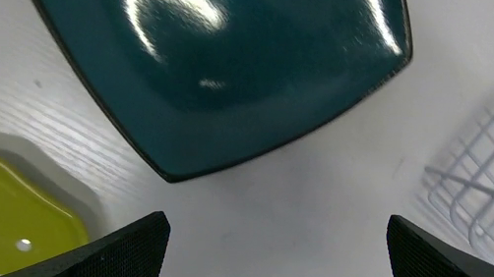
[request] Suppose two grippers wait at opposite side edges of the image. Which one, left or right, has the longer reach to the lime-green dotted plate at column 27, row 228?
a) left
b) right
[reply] b
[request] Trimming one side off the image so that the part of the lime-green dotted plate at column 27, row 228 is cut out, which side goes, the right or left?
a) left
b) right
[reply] a
